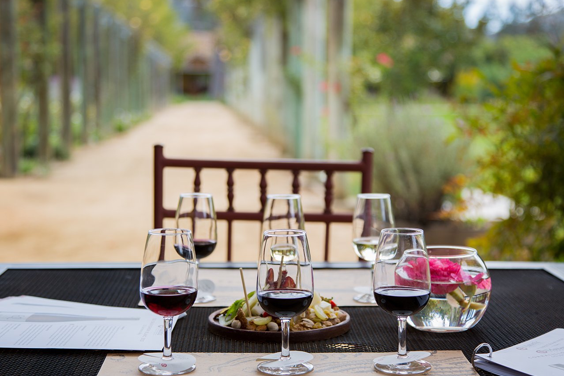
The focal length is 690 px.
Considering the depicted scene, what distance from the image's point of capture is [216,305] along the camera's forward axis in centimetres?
136

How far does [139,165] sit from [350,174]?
484cm

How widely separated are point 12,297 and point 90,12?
1454 cm

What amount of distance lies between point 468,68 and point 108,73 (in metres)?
10.1

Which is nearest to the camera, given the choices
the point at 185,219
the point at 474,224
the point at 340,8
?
the point at 185,219

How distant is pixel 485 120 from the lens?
3427mm

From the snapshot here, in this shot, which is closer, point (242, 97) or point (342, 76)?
point (342, 76)

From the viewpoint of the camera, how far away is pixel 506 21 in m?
4.63

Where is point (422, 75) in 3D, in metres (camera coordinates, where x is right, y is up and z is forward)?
(2.11, 1.69, 10.32)

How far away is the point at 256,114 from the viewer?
20039 mm

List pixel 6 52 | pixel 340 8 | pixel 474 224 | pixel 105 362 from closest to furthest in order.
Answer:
pixel 105 362 < pixel 474 224 < pixel 340 8 < pixel 6 52

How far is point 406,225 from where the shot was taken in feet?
16.5

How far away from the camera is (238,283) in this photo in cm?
155

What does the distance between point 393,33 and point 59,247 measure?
6714 mm

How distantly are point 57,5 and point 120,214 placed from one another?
6402 mm

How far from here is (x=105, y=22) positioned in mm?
16811

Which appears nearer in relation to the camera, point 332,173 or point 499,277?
point 499,277

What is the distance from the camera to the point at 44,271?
1662 millimetres

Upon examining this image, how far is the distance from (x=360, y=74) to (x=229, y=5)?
6.82m

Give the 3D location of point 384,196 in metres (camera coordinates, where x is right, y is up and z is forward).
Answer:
(0.22, -0.02, 1.48)

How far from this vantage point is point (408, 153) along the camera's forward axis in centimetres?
550

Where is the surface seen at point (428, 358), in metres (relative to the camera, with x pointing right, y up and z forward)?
(0.23, -0.26, 1.07)

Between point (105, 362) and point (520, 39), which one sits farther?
point (520, 39)
